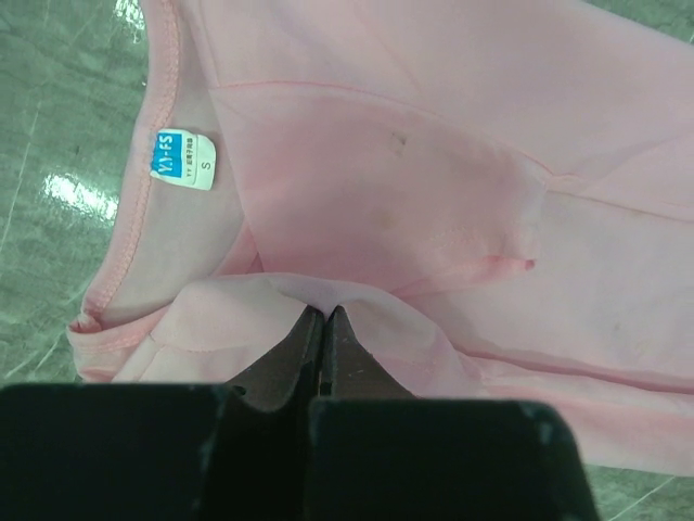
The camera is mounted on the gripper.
How long would a straight line from the spot at (201,223) to the spot at (663,125) be? Answer in meters. Just the number.
0.264
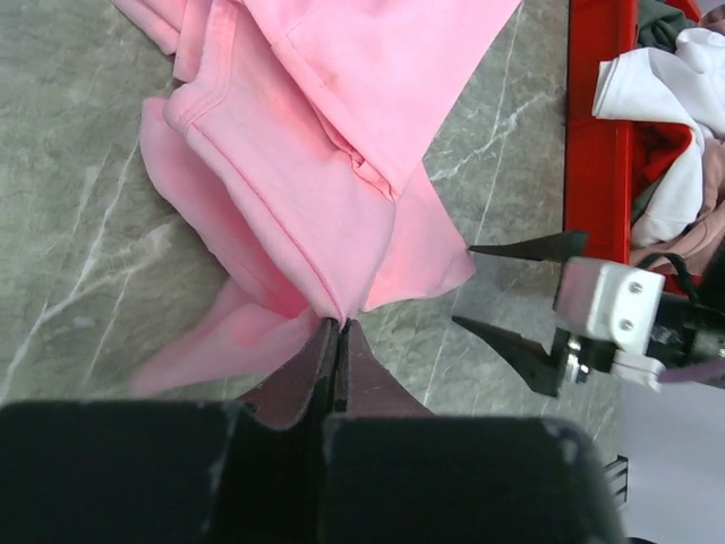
How long would a straight line from the spot at (227,220) to the spot at (598,224) be? Answer in meters. Just the number.
0.437
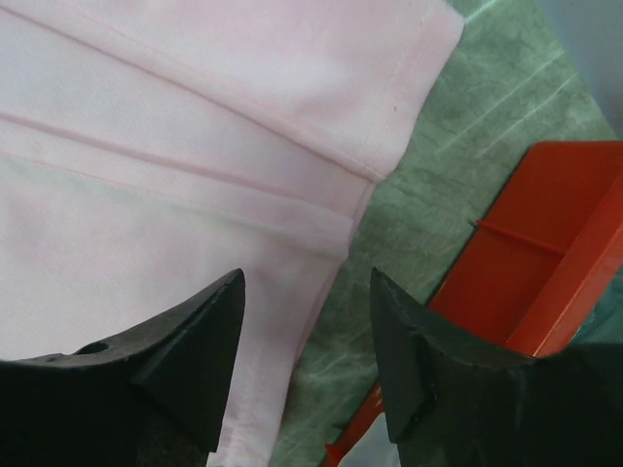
How long would a straight line from the spot at (307,389) to the spot at (201,156) be? Answer in meters. Just the number.
0.132
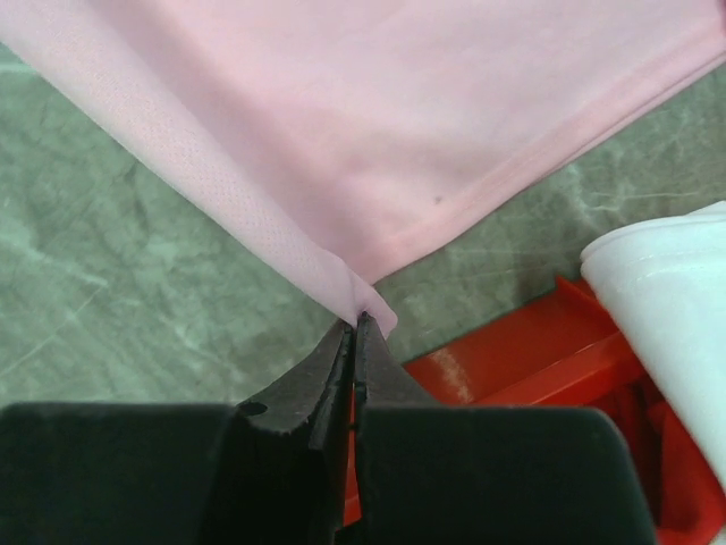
How long would a straight line from the spot at (526,401) to the spot at (106,85) be? Answer in meters. Just the number.
0.177
